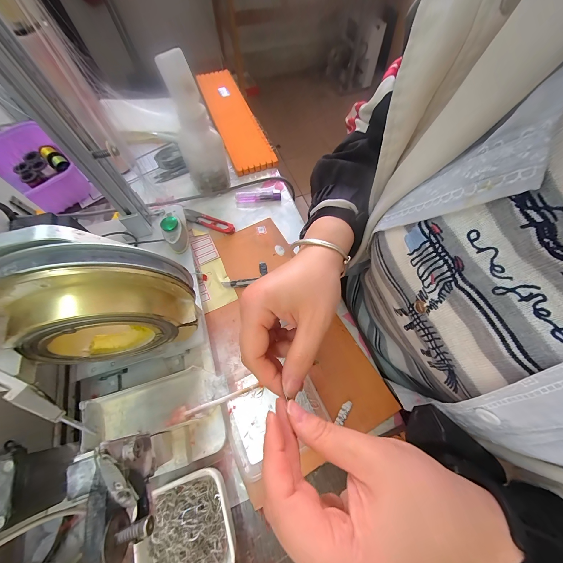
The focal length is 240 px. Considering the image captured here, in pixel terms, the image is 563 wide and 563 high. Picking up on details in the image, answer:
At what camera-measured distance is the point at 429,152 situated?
0.163 m

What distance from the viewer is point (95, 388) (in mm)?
268

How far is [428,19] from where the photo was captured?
14.3 centimetres

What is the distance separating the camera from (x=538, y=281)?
13.4cm

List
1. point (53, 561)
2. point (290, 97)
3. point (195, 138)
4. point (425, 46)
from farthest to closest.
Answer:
point (290, 97)
point (195, 138)
point (53, 561)
point (425, 46)

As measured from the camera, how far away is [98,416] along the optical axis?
243mm

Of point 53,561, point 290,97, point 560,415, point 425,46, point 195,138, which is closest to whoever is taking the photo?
point 560,415

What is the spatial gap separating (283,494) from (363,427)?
0.184 m

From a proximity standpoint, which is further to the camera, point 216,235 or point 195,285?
point 216,235

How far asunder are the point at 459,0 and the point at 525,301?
0.172 meters

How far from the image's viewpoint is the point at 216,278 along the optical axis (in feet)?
1.129

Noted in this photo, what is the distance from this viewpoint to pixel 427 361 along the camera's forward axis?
20.7 centimetres

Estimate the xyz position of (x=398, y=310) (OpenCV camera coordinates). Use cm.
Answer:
(10.7, 2.6, 21.7)

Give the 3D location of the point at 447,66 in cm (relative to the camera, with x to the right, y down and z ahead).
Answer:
(10.5, -13.6, 15.0)

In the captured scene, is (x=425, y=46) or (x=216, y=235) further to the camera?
(x=216, y=235)

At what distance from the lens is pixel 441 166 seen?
16.3 cm

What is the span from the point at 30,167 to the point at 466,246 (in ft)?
2.006

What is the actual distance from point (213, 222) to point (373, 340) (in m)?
0.303

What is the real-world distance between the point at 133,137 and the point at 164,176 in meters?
0.118

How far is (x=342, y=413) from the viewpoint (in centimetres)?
26.9

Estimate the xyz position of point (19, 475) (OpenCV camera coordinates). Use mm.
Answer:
(-186, 139, 169)

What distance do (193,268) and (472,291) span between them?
31.2cm

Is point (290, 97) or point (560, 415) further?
point (290, 97)
